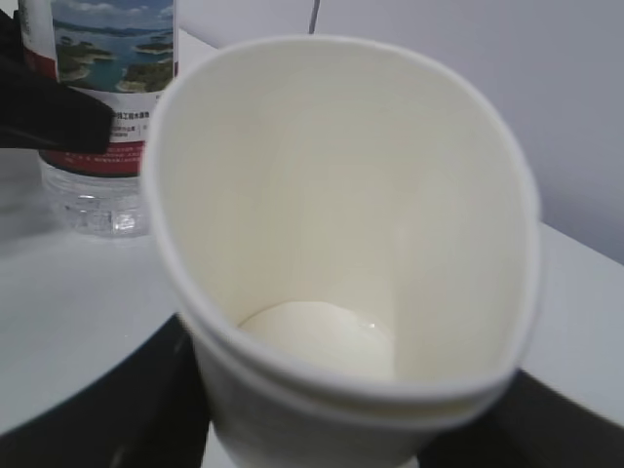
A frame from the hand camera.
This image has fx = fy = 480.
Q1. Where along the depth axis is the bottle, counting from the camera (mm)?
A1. 199mm

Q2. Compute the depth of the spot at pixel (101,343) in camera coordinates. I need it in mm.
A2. 196mm

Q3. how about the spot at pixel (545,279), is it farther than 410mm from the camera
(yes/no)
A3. no

